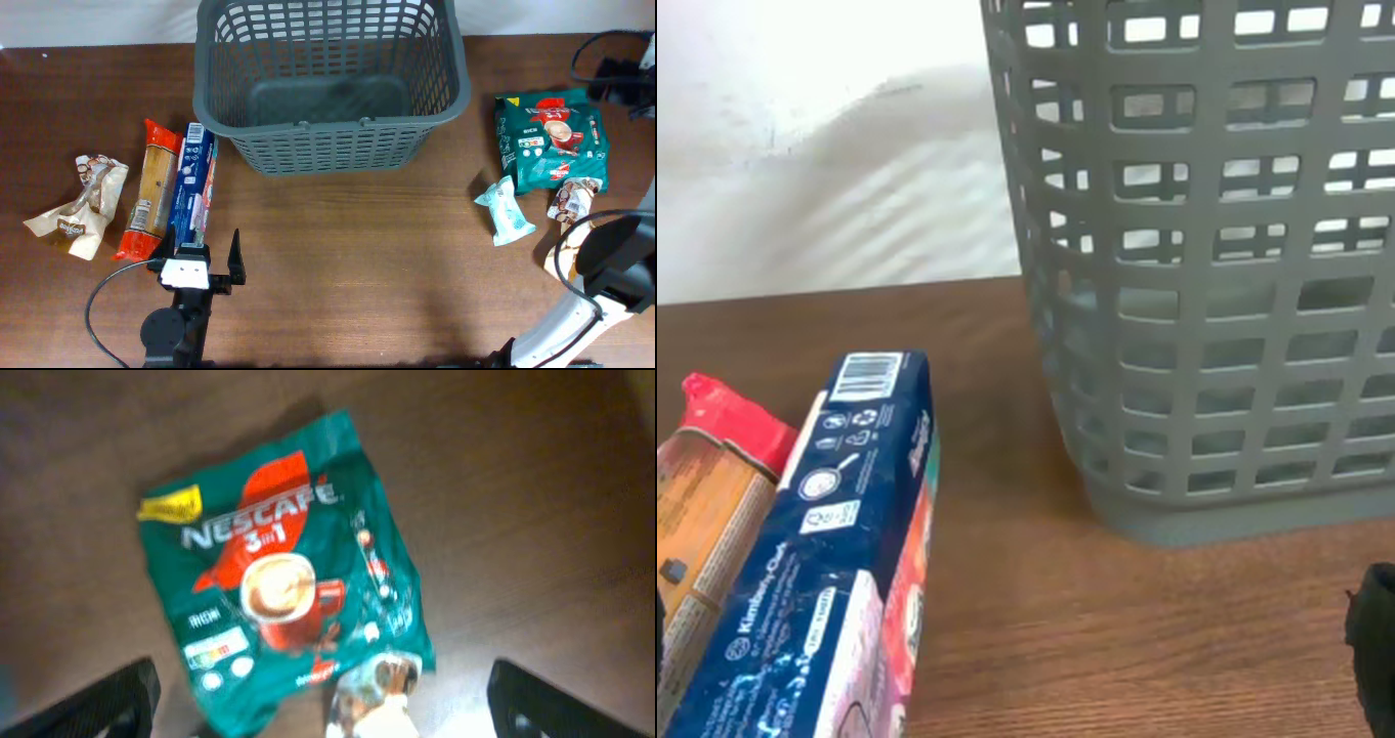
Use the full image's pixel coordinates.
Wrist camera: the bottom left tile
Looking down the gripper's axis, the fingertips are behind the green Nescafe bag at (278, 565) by 15 centimeters.
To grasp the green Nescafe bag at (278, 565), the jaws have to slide left.
